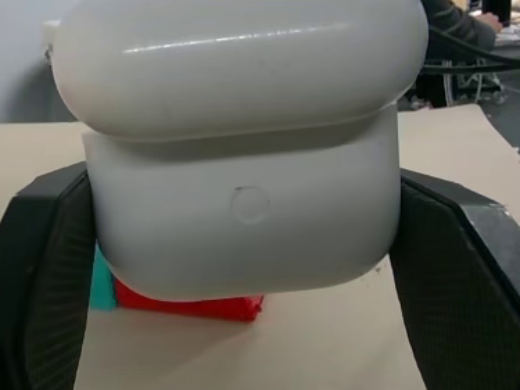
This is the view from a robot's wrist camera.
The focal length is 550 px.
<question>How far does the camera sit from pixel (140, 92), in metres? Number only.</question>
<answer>0.074</answer>
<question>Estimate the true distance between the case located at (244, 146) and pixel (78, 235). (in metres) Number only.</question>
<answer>0.028</answer>
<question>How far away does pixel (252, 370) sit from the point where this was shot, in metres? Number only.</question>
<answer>0.262</answer>
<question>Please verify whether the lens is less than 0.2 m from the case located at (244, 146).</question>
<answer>Yes.</answer>
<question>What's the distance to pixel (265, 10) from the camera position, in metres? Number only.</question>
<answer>0.074</answer>
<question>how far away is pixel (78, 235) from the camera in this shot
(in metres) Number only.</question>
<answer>0.080</answer>
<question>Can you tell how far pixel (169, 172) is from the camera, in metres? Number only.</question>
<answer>0.083</answer>
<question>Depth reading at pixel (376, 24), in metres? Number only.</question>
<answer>0.075</answer>
